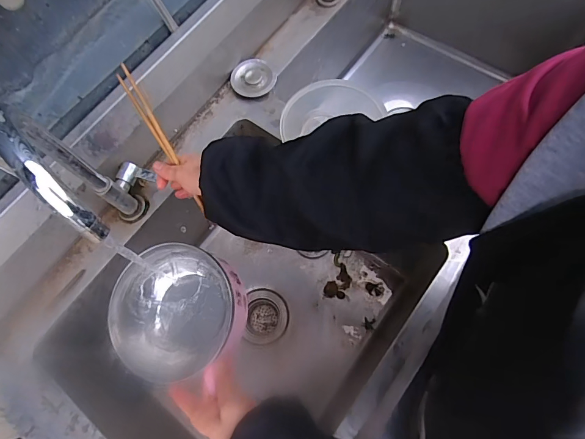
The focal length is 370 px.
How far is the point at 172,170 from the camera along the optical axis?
0.489 m

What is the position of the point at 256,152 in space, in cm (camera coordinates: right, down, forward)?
(-4.1, -7.5, 41.5)

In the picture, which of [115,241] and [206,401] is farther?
[115,241]

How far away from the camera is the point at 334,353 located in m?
0.735

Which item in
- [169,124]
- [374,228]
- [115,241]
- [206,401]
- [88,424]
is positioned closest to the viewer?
[374,228]

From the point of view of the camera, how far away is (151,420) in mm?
662

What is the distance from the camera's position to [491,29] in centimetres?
77.2

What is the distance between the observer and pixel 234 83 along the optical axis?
2.216 ft

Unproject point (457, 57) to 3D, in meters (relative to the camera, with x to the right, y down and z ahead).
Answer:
(0.414, -0.409, 0.952)

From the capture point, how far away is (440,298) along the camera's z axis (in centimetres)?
54.0

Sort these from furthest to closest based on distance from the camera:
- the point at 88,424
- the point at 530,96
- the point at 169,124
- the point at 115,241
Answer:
the point at 169,124
the point at 115,241
the point at 88,424
the point at 530,96

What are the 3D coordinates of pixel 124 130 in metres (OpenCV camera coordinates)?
(-0.257, -0.136, 0.552)

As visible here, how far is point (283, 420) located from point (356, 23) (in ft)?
2.865

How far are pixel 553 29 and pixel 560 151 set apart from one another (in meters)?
0.728

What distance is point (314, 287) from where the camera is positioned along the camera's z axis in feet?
2.611

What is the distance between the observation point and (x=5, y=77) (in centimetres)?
46.8

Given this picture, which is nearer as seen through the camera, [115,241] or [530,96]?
[530,96]

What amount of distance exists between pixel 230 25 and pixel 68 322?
0.622m

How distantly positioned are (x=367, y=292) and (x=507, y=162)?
0.582 meters

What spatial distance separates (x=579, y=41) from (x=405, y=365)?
2.373 feet

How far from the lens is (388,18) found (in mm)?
1003

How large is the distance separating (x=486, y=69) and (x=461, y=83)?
6.1 centimetres

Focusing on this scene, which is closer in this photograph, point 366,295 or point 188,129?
point 188,129
